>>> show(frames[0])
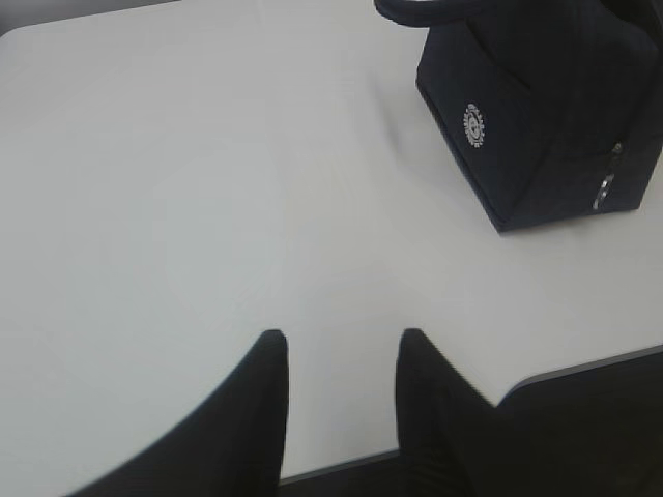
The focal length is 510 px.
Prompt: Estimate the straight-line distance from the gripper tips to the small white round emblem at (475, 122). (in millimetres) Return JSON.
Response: {"answer_mm": 343}

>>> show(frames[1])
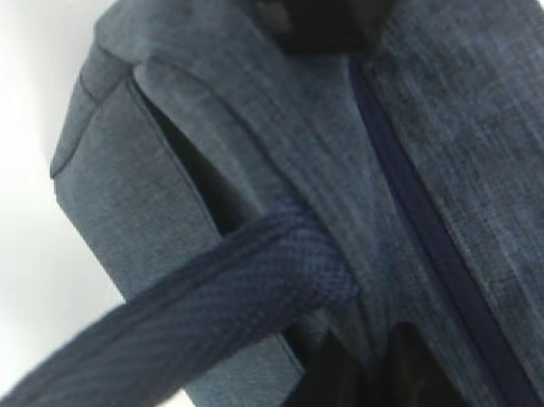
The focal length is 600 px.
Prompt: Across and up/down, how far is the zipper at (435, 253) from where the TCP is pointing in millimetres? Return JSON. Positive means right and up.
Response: {"right_mm": 12, "up_mm": 24}

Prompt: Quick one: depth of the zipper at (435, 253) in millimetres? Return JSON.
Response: {"answer_mm": 121}

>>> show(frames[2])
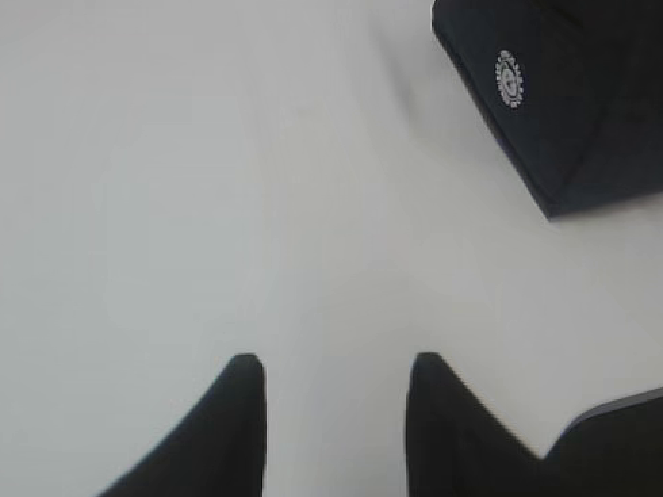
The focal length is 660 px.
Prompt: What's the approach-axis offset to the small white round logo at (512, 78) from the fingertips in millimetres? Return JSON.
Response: {"answer_mm": 323}

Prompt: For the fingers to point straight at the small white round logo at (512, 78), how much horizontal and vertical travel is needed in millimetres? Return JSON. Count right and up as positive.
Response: {"right_mm": 114, "up_mm": 12}

